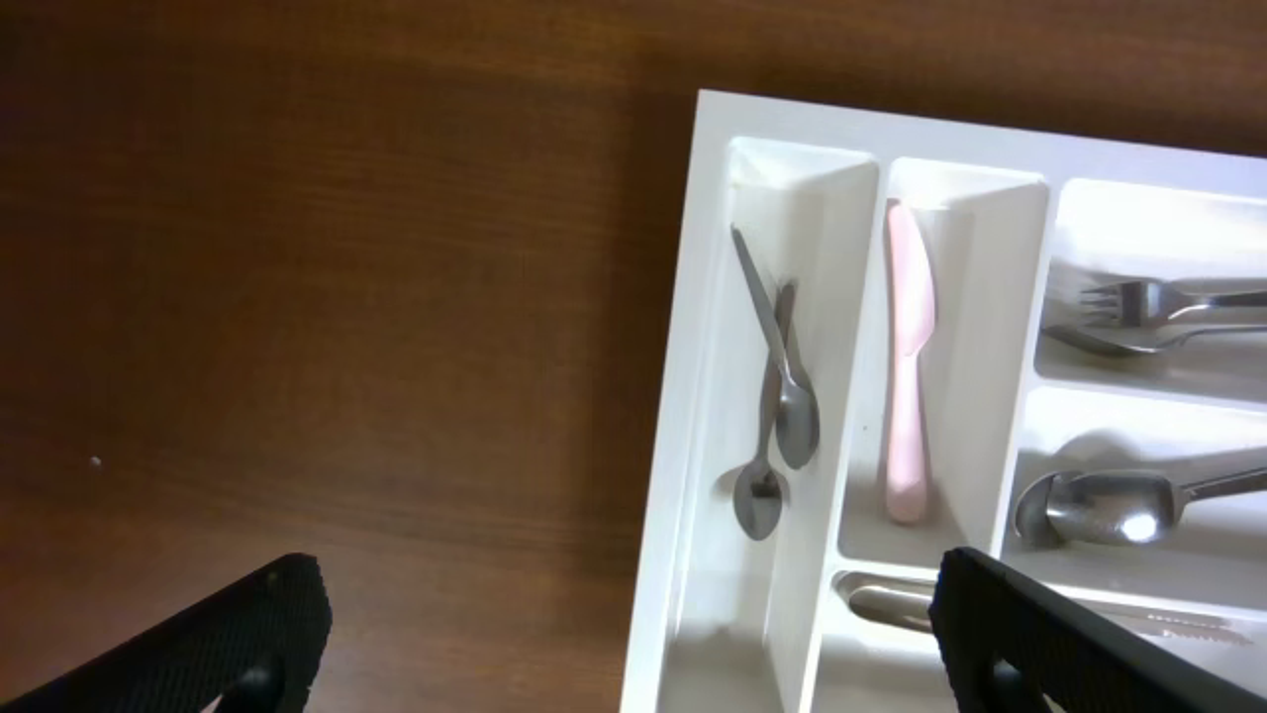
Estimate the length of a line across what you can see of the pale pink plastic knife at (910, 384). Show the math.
Physical size ≈ 17.0 cm
Opposite edges: (909, 521), (912, 212)
Apparent size = sqrt((912 - 909)^2 + (521 - 212)^2) = 309 px
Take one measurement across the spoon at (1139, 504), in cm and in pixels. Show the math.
Physical size ≈ 3.9 cm
Opposite edges: (1139, 472), (1141, 544)
Apparent size = sqrt((1141 - 1139)^2 + (544 - 472)^2) = 72 px
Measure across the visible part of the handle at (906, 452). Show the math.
Physical size ≈ 9.2 cm
Opposite edges: (906, 357), (906, 521)
Apparent size = 521 - 357 = 164 px
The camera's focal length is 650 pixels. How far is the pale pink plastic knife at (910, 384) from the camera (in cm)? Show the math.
Depth = focal length * physical size / apparent size = 650 * 17.0 / 309 = 35.8 cm
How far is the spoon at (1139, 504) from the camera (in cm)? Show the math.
Depth = focal length * physical size / apparent size = 650 * 3.9 / 72 = 35.2 cm
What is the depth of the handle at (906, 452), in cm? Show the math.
Depth = focal length * physical size / apparent size = 650 * 9.2 / 164 = 36.5 cm
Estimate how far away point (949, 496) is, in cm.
34.9
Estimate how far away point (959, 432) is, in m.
0.35
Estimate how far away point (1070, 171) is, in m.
0.30
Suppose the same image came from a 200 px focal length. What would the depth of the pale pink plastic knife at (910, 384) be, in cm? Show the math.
Depth = focal length * physical size / apparent size = 200 * 17.0 / 309 = 11.0 cm
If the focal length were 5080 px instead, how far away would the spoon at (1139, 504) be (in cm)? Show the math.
Depth = focal length * physical size / apparent size = 5080 * 3.9 / 72 = 275.2 cm
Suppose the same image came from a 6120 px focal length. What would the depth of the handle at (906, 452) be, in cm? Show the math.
Depth = focal length * physical size / apparent size = 6120 * 9.2 / 164 = 343.3 cm
